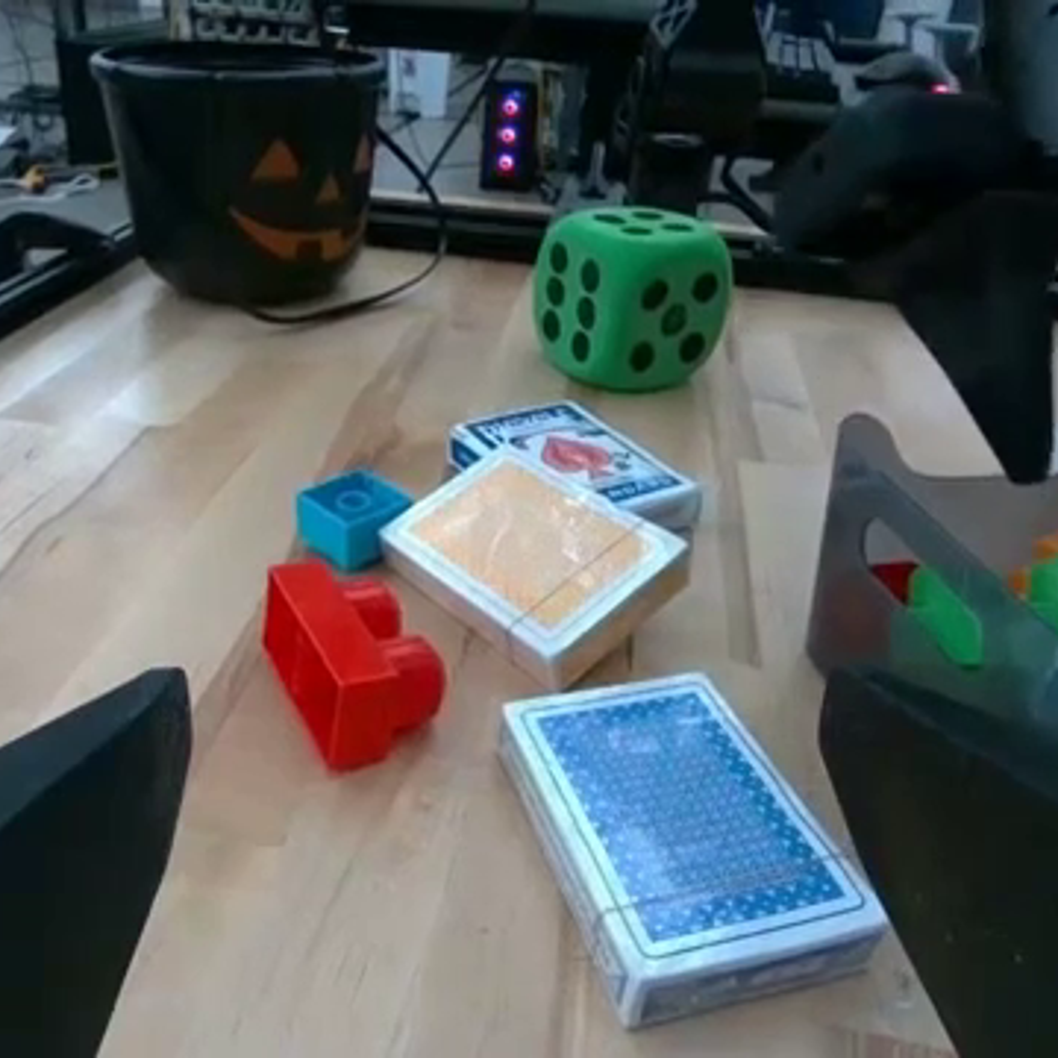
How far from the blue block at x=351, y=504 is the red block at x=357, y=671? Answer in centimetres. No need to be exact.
They're about 11 cm apart.

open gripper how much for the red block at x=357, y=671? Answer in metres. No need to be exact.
Close to 0.04 m.

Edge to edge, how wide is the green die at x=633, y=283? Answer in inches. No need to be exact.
4 in, roughly.

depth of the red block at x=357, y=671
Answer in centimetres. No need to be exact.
The depth is 27 cm.

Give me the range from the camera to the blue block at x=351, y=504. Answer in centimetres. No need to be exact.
37 cm from the camera.

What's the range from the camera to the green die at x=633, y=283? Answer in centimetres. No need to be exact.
Roughly 48 cm.

